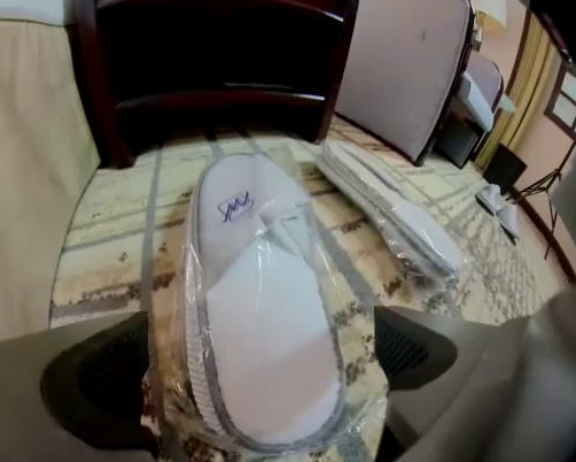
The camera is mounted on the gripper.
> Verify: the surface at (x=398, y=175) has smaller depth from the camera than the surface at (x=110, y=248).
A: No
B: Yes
A
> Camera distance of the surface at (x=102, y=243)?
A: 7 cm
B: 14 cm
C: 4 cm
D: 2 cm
B
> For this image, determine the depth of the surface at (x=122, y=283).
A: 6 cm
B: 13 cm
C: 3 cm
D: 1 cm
B
